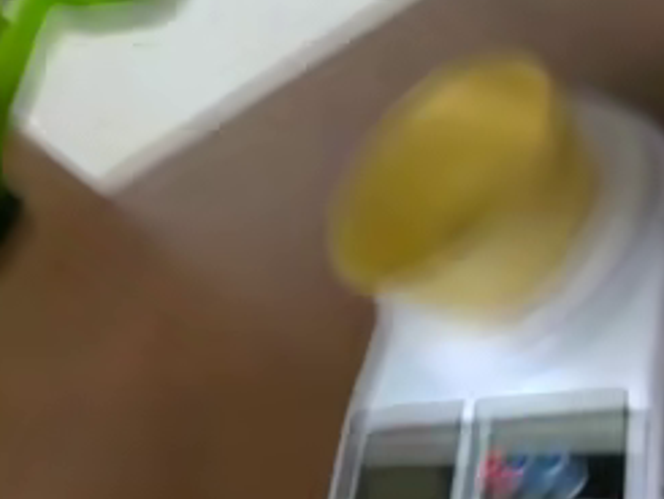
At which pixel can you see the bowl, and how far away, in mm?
(462, 183), 418 mm

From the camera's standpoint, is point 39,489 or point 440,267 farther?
point 39,489

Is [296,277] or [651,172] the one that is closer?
[651,172]

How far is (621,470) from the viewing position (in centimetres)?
31.3

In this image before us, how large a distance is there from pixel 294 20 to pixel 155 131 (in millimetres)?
284

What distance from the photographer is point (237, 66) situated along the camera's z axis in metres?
0.886

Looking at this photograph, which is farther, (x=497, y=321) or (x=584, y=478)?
(x=497, y=321)

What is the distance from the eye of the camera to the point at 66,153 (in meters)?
1.126

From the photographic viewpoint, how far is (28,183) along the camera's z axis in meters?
1.126

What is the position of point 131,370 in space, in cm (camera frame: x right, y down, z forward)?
(-16.5, 9.8, 71.3)

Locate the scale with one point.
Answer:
(519, 429)

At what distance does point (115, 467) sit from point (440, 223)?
13.50 inches

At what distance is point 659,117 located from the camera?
0.426 meters

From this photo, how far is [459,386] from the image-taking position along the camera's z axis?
0.385 metres

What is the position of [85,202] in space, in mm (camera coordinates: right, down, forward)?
(-330, -63, 1144)

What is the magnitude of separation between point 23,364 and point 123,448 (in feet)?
1.140

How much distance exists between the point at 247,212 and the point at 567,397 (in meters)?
0.417

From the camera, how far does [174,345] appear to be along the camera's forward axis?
2.223 feet

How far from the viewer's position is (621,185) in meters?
0.362
